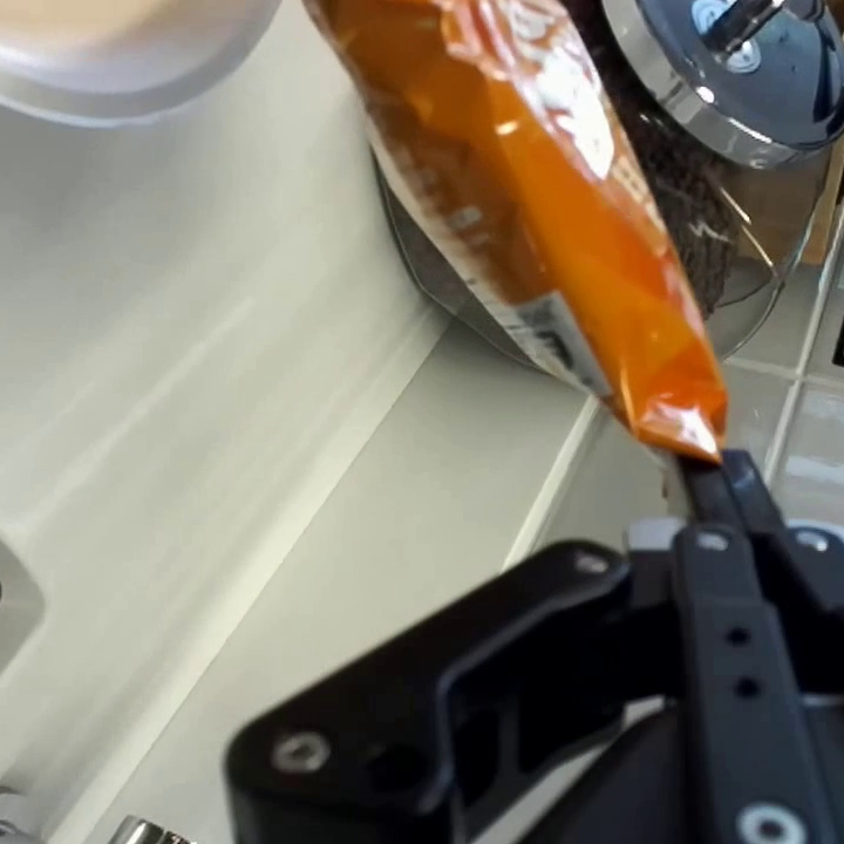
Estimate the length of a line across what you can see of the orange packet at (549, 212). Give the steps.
Real span: about 3.8 cm
Edges: (447, 260), (641, 169)
Span in the image = sqrt((641 - 447)^2 + (260 - 169)^2) = 214 px
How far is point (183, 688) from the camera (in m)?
0.372
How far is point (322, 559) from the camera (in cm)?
42.2
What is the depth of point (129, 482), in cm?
30.9
